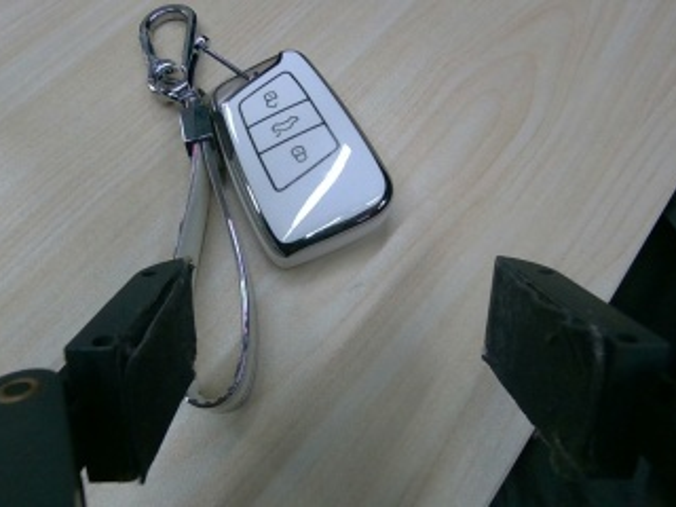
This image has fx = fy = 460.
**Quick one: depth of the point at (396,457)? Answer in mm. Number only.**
113

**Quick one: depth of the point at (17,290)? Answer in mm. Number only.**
123

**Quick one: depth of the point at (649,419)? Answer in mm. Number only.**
68

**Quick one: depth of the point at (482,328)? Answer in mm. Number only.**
127

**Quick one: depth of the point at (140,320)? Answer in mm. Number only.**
71

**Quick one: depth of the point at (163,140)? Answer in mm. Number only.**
146

